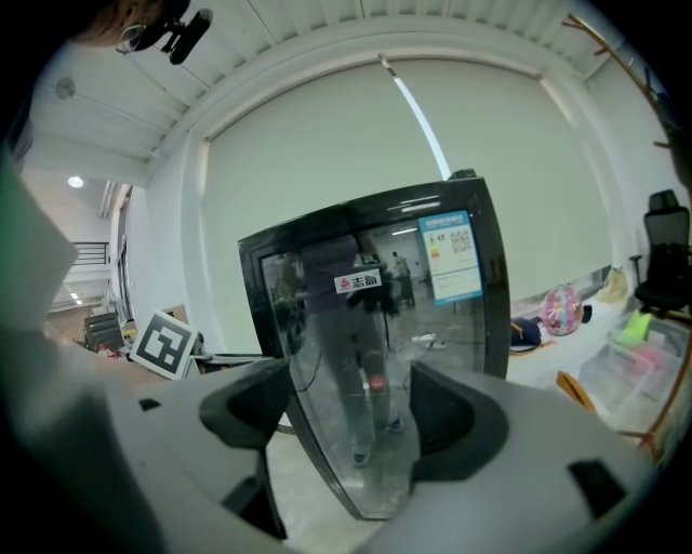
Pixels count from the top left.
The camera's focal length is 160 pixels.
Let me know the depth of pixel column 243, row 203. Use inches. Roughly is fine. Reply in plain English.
The depth of pixel column 243, row 203 is 38 inches.

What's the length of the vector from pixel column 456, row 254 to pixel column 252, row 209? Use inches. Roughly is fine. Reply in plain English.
The real-world distance between pixel column 456, row 254 and pixel column 252, row 209 is approximately 46 inches.

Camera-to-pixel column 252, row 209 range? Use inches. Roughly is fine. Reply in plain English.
Looking through the camera, pixel column 252, row 209 is about 37 inches away.

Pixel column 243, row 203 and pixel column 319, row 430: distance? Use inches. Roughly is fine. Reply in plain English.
The distance of pixel column 243, row 203 from pixel column 319, row 430 is about 50 inches.

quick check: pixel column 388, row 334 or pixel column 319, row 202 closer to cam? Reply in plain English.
Between pixel column 388, row 334 and pixel column 319, row 202, the one more in the foreground is pixel column 388, row 334.

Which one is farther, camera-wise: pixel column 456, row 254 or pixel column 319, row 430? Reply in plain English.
In terms of distance to the camera, between pixel column 456, row 254 and pixel column 319, row 430 the larger belongs to pixel column 319, row 430.

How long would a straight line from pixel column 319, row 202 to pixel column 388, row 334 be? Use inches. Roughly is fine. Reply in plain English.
The segment joining pixel column 319, row 202 and pixel column 388, row 334 has a length of 33 inches.

